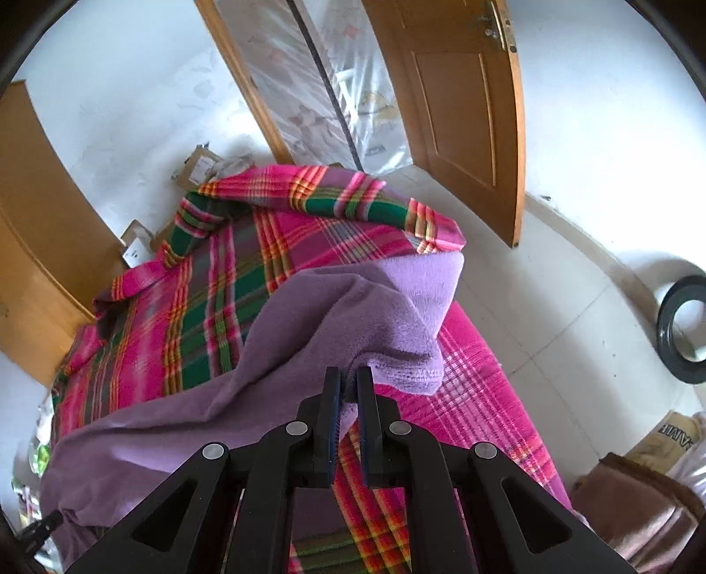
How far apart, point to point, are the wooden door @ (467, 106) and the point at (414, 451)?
50.2 in
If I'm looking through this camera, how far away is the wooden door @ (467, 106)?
33.8 in
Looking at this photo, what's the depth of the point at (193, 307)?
11.2 in
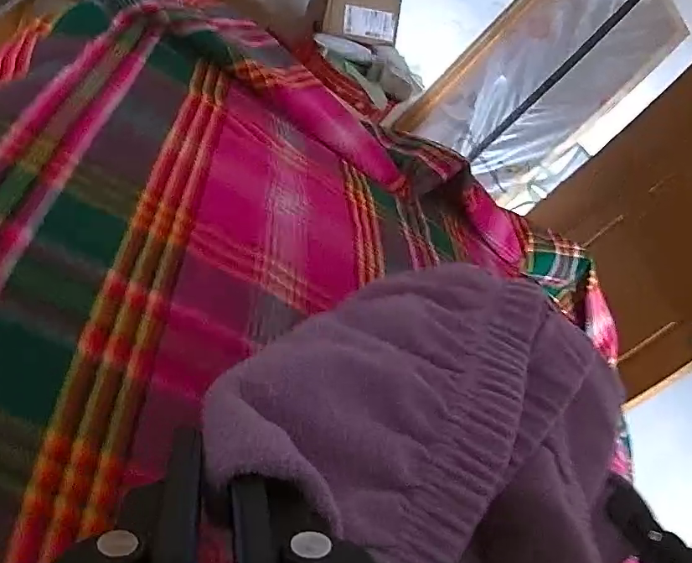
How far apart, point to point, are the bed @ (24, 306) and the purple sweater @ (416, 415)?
6.0 in
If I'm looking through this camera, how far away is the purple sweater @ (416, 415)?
6.3 in
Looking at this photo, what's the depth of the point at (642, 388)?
52.9 in
